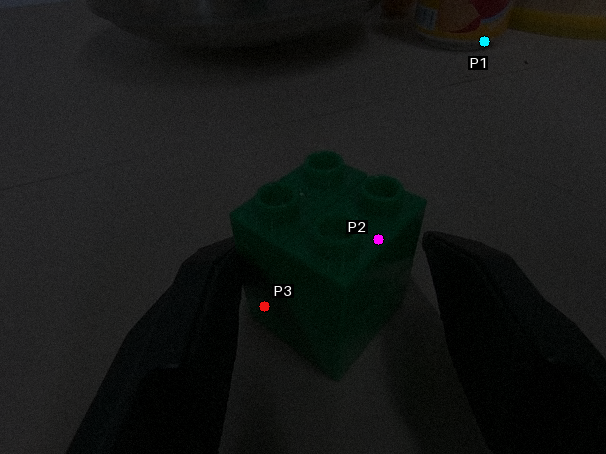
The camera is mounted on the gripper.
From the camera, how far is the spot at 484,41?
24.5cm
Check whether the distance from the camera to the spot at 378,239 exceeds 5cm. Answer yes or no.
yes
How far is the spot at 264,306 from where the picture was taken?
10.0cm
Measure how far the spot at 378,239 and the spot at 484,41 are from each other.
23.3cm
